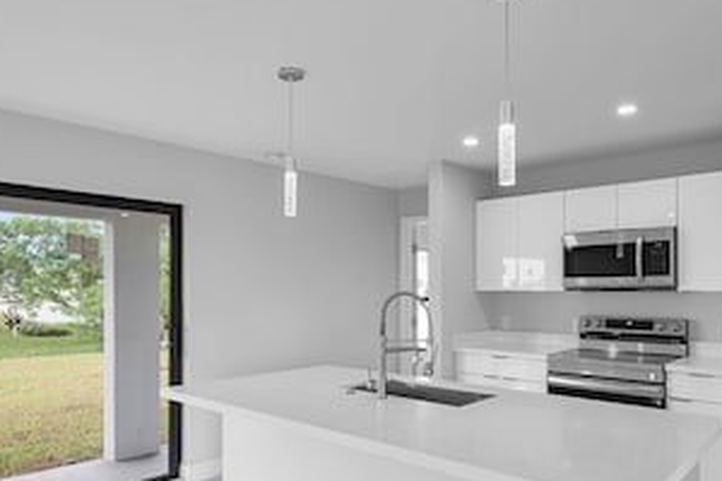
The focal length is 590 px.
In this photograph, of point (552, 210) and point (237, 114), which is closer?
point (237, 114)

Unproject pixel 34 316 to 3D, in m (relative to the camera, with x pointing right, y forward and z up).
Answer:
(-2.10, 3.89, -0.51)

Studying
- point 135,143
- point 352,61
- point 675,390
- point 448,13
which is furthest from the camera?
point 135,143

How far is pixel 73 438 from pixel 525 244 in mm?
3745

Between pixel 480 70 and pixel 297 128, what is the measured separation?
1.40 meters

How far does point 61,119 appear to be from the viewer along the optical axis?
3762 mm

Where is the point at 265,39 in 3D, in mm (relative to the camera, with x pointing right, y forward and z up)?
(-383, 2534, 816)

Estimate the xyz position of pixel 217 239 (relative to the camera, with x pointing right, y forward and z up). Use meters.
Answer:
(-1.07, 4.54, -0.01)

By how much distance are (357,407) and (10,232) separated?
2.65 metres

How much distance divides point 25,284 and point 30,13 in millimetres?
2065

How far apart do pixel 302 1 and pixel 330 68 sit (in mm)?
654

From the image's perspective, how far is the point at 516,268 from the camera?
15.6ft

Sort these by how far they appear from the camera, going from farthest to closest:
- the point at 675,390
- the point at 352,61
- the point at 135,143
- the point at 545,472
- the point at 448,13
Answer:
the point at 135,143
the point at 675,390
the point at 352,61
the point at 448,13
the point at 545,472

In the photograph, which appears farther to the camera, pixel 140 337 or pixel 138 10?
pixel 140 337

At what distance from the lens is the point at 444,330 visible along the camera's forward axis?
4.75m

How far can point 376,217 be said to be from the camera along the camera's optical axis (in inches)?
229

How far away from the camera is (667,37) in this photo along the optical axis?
243cm

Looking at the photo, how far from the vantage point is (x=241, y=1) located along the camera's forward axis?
87.1 inches

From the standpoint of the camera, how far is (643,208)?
405cm

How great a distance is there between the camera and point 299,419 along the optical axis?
6.97 feet

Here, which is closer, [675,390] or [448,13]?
[448,13]

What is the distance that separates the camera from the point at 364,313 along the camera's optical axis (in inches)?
222

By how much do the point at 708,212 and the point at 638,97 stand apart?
1.13 meters
